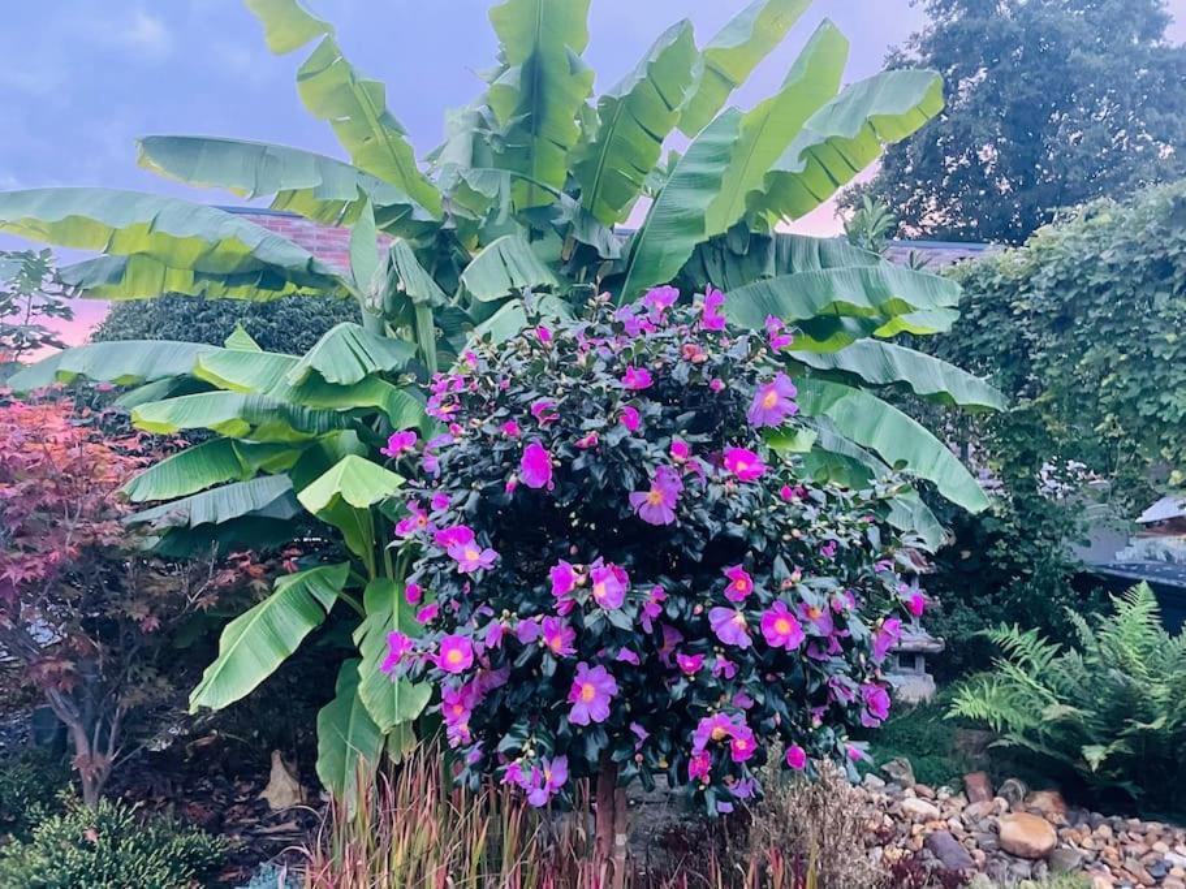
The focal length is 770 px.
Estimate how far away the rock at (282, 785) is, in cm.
361.5
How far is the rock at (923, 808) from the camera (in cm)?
339.3
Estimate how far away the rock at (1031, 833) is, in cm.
311.5
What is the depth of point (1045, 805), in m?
3.502
